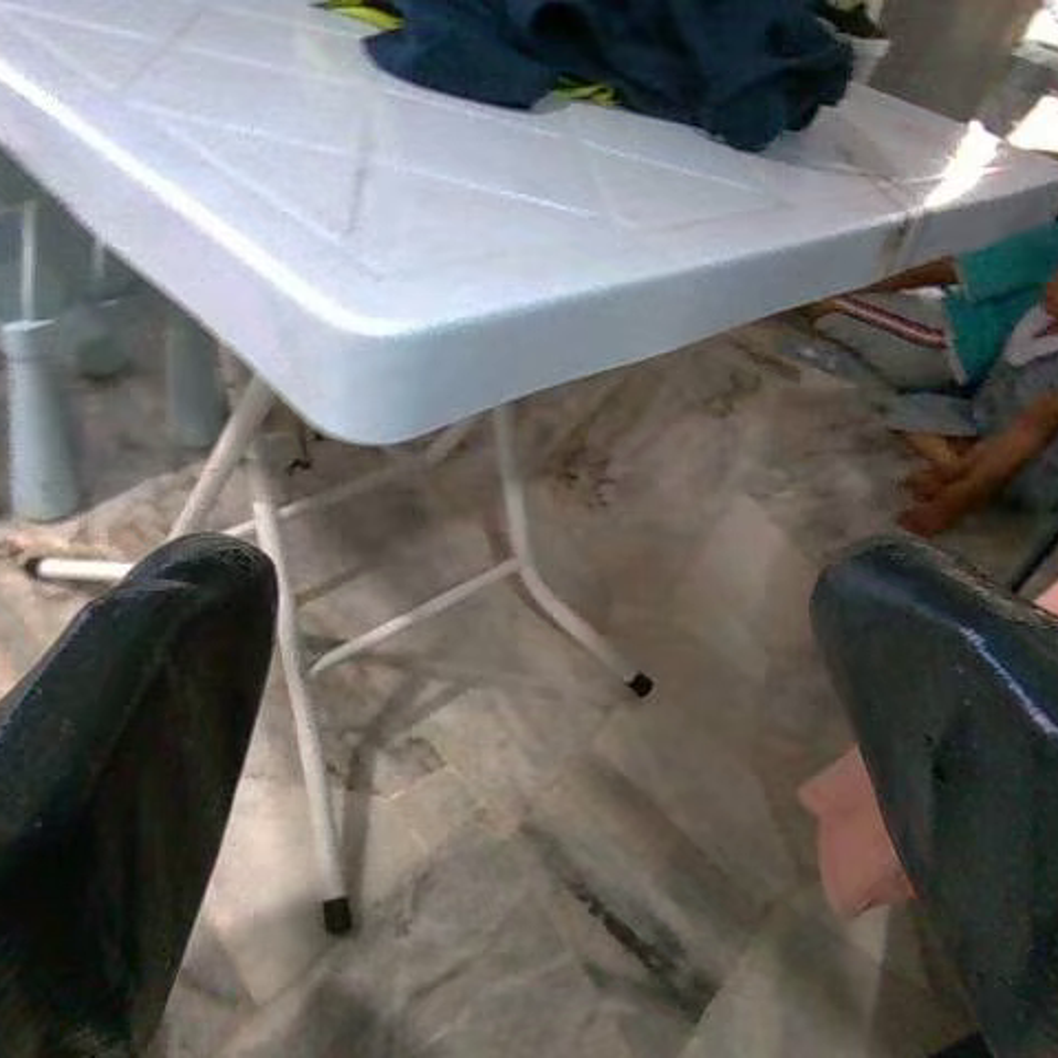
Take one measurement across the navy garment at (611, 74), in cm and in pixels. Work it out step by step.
True span ≈ 30.0 cm
Edge pixels: (397, 74), (849, 74)
Span in pixels = 849 - 397 = 452 px
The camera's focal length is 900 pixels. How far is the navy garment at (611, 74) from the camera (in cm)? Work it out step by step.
Distance = focal length × true span / span in pixels = 900 × 30.0 / 452 = 59.7 cm
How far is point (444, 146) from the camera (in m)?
0.46
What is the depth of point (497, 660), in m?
1.16
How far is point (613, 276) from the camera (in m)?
0.37
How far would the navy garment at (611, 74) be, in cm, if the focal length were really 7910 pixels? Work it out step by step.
Distance = focal length × true span / span in pixels = 7910 × 30.0 / 452 = 525.0 cm
